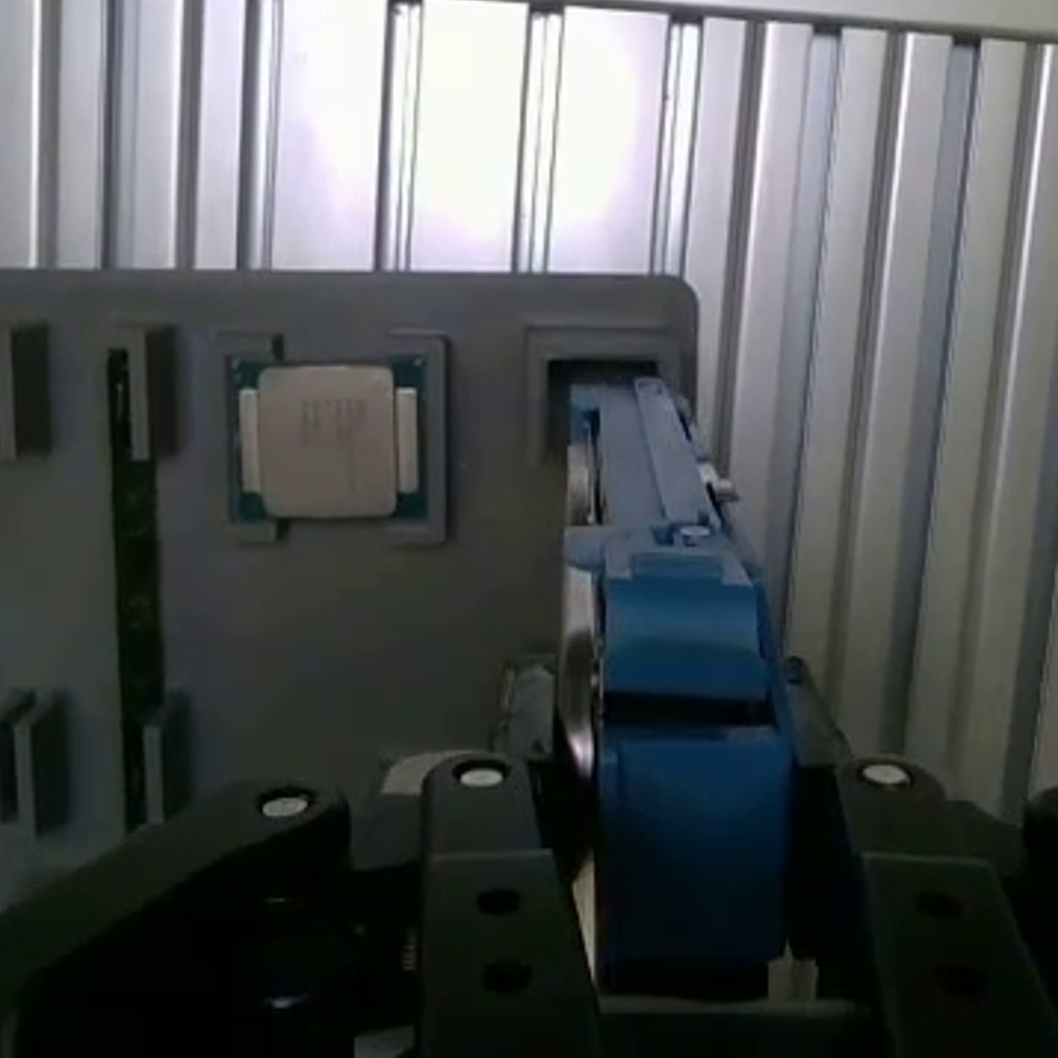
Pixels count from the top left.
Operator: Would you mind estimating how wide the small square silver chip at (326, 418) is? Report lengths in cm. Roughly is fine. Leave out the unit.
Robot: 4
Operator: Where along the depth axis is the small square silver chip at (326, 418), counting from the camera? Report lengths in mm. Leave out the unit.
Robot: 317
